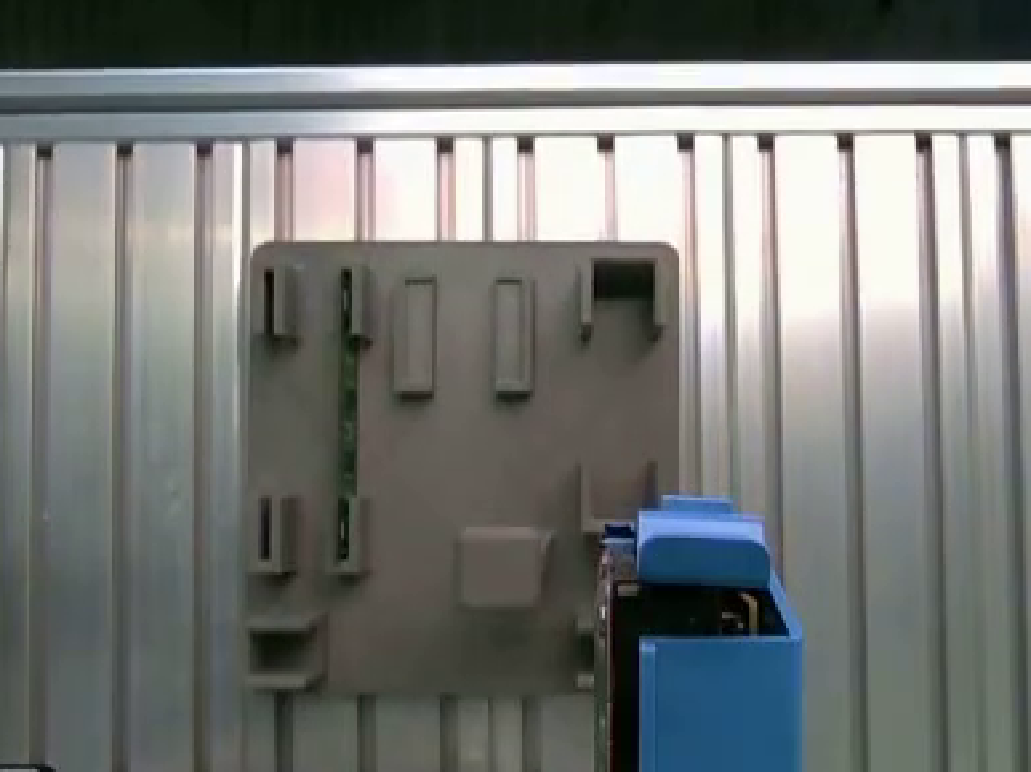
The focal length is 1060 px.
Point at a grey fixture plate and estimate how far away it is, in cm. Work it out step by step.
Position in the image: (462, 472)
Endpoints: (460, 696), (464, 243)
Apparent span = √((464 − 460)² + (696 − 243)²) = 453 px
True span ≈ 21.7 cm
Distance from the camera = focal length × true span ÷ apparent span = 1060 × 21.7 ÷ 453 = 50.8 cm
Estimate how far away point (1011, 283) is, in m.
0.53
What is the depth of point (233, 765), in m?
0.51
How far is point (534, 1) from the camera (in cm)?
134.9
